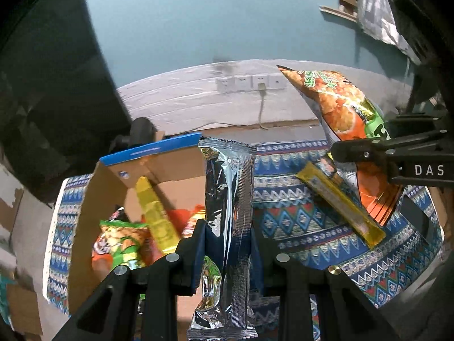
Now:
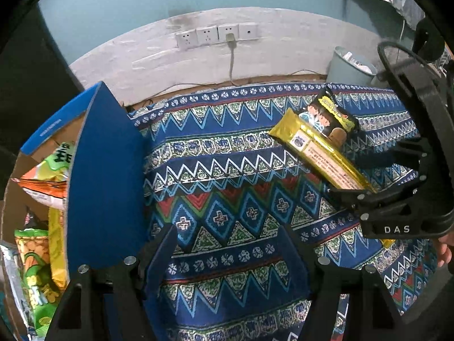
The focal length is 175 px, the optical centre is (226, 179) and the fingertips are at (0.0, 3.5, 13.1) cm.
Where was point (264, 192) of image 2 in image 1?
[292, 211]
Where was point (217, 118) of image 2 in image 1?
[265, 164]
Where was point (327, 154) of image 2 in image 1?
[330, 189]
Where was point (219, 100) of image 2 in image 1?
[266, 152]
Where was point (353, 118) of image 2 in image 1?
[350, 165]
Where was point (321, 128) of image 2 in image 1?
[328, 173]
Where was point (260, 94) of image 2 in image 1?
[291, 149]
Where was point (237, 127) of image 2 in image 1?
[277, 171]
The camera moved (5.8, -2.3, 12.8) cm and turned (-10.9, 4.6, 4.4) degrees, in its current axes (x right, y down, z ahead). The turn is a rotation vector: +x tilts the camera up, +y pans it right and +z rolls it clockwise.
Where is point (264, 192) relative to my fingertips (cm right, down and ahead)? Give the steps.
In image 1: (292, 211)
Lens distortion: too large to triangulate
Depth by eye ≈ 18.7 cm
Right of the camera = (x - centre x) * depth / focal length = (264 - 226) * 18.7 / 175 = 4.1 cm
Down from the camera = (y - centre y) * depth / focal length = (192 - 179) * 18.7 / 175 = 1.4 cm
From the fingertips = (right, down, depth) - fingertips = (4.1, 1.4, 18.7) - (0.0, 3.5, 13.1) = (4.1, -2.1, 5.6) cm
Is that point where the fingertips would close? no
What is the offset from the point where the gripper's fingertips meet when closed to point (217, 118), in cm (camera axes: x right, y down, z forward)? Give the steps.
In image 1: (265, 164)
Lens distortion: small
With the camera's turn undone = (265, 164) rotated by (10.9, -4.6, -4.4) degrees = (249, 127)
Parallax in x = 249 - 217 = 32 px
Pixels from centre = 249 - 226 = 23 px
Depth = (focal length * move right - pixels from centre * move ahead) / parallax = (175 * 5.8 - 23 * 12.8) / 32 = (1015 - 294.4) / 32 = 720.6 / 32 = 22.5 cm
Right of the camera ≈ -1.2 cm
Down from the camera ≈ -8.1 cm
From the fingertips = (right, down, depth) - fingertips = (-1.2, -8.1, 22.5) - (0.0, 3.5, 13.1) = (-1.2, -11.6, 9.4) cm
Is that point where the fingertips would close? no
